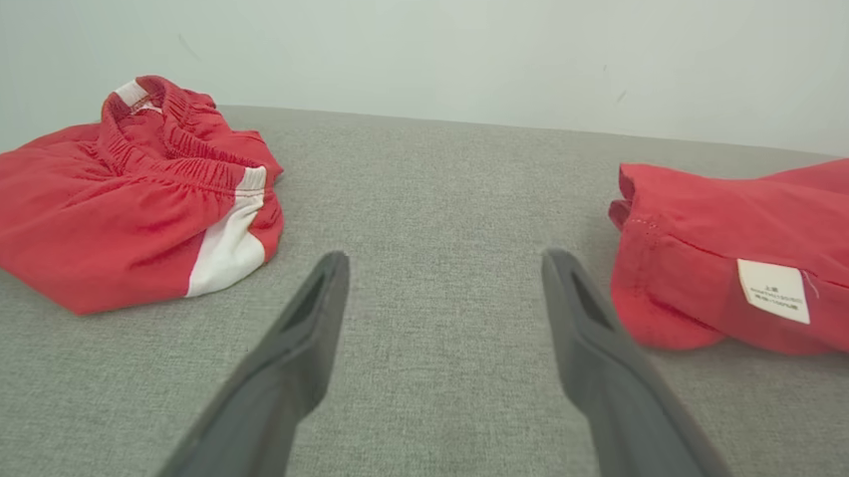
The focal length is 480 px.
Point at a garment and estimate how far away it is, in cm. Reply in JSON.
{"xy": [123, 213], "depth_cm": 23.0}
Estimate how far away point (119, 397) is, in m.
0.20
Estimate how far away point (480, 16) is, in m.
0.59
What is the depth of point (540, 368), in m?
0.22
